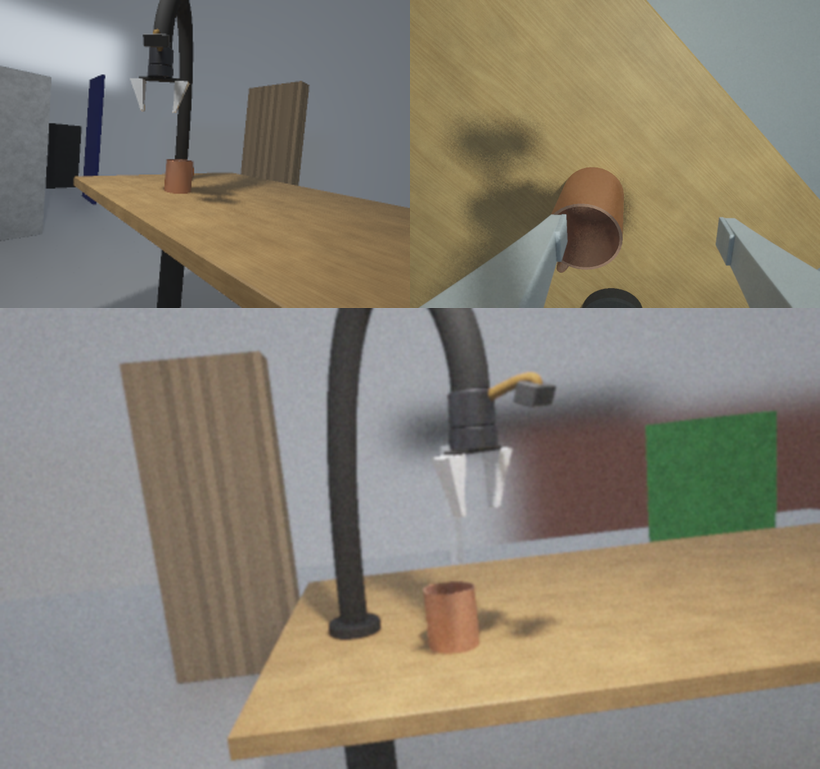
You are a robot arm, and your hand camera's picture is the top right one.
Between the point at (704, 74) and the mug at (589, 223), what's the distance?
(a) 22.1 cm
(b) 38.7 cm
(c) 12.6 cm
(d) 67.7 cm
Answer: a
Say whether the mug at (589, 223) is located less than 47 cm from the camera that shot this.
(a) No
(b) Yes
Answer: b
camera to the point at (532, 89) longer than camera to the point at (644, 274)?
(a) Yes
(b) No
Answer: b
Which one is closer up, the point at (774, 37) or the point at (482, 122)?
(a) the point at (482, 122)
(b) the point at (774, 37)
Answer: a
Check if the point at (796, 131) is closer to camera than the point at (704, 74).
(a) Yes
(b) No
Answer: b
